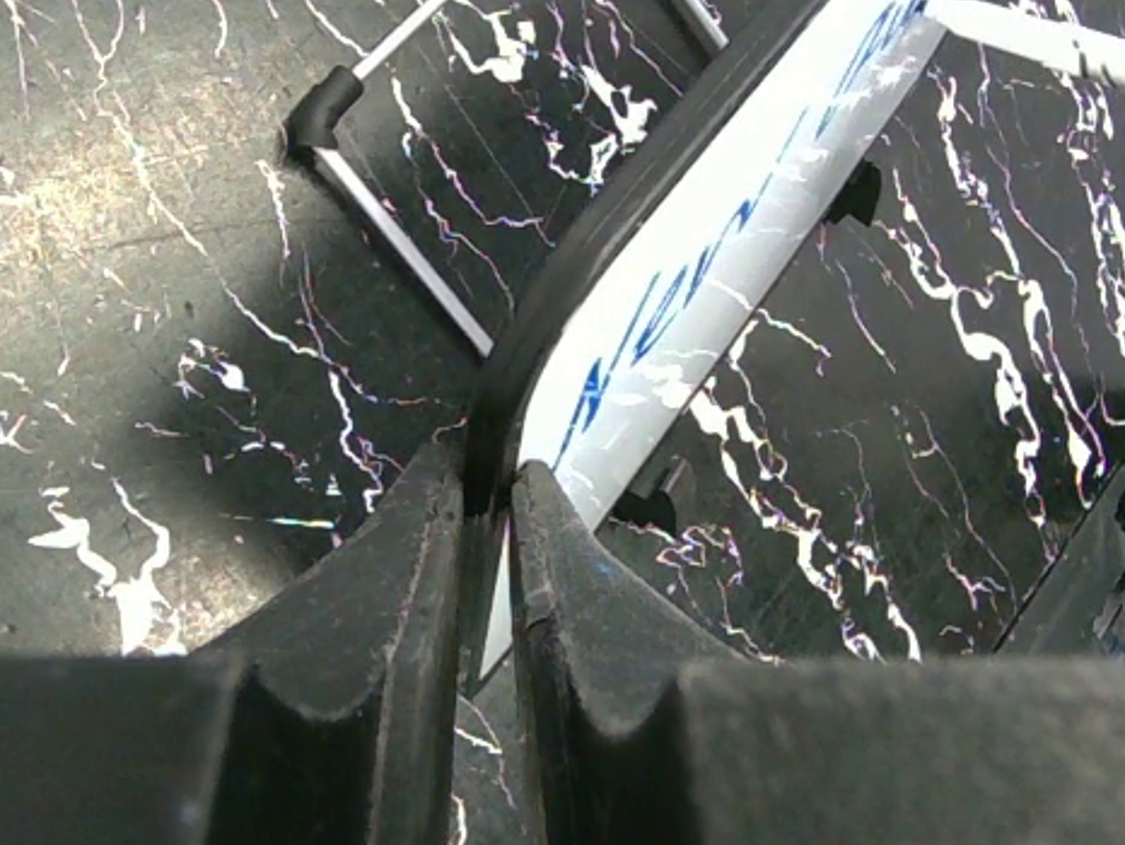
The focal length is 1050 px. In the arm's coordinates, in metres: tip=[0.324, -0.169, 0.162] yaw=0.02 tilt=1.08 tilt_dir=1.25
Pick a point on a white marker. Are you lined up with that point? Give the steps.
White marker: pixel (1070, 47)
Where the gripper would land if lowered straight down: (190, 461)
Offset right in the image ≈ 0.144 m
Offset up in the image ≈ 0.091 m
Image right, in the arm's axes = (cos(yaw), sin(yaw)) = (cos(0.02), sin(0.02)) = (1.000, 0.020)
Image up, in the arm's axes = (-sin(yaw), cos(yaw)) = (-0.020, 1.000)
Move = offset right * image right + offset up * image up = 0.144 * (1.000, 0.020) + 0.091 * (-0.020, 1.000) = (0.142, 0.094) m
New position = tip + move = (0.324, -0.169) + (0.142, 0.094) = (0.466, -0.075) m
Length of the move = sqrt(0.142^2 + 0.094^2) = 0.170 m
Lined up (within 0.02 m)? 0.170 >= 0.02, so no
